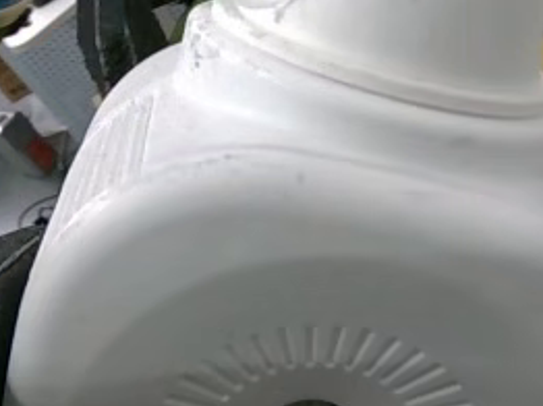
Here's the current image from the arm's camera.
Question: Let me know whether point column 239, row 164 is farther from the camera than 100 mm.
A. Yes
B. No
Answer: B. No

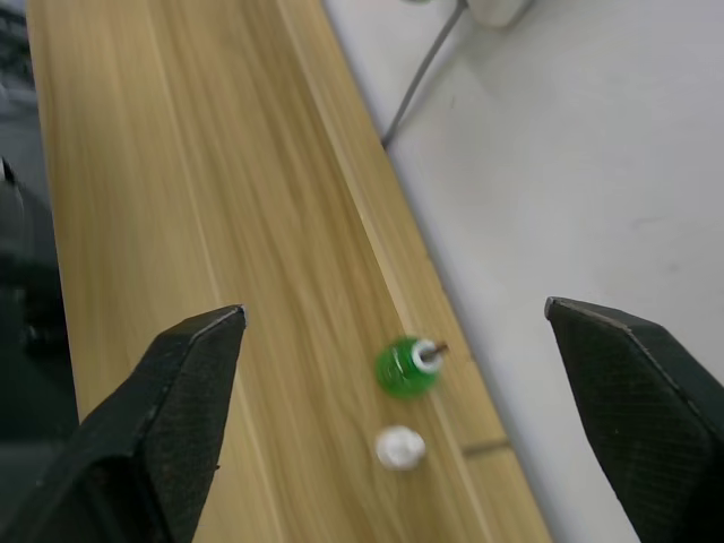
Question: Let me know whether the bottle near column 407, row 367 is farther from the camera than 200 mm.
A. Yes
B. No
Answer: A. Yes

